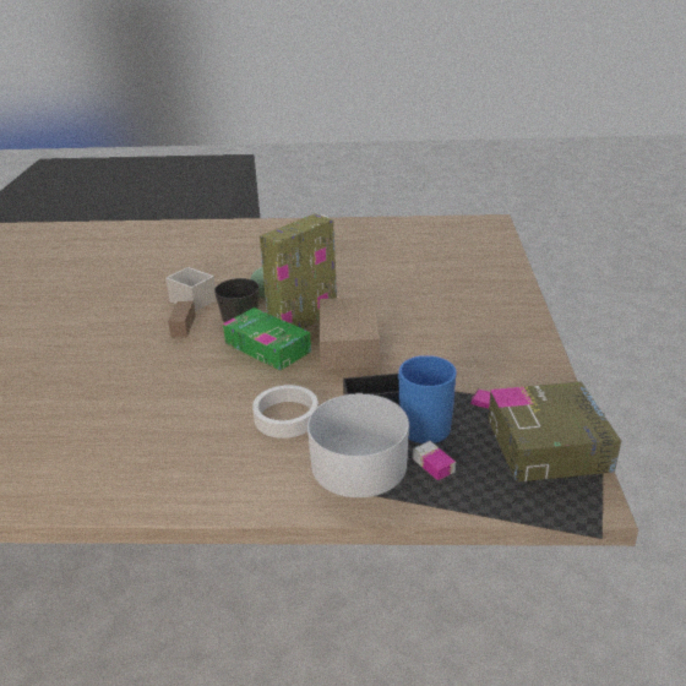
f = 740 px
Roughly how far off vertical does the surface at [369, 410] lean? 1°
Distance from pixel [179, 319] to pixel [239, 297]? 12.7 cm
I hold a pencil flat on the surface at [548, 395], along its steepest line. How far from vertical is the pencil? 90°
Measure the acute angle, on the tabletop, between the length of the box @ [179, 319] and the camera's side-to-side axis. 88°
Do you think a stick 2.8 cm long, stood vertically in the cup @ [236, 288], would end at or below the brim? yes
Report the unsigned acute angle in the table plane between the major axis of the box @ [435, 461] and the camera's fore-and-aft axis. 32°
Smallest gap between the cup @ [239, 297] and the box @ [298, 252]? 3.3 cm
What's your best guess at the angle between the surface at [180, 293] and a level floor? 90°
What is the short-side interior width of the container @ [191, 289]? 4.9 cm
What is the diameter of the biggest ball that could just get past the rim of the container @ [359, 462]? 12.3 cm
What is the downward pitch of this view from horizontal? 32°
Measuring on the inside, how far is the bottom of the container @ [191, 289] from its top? 4.6 cm
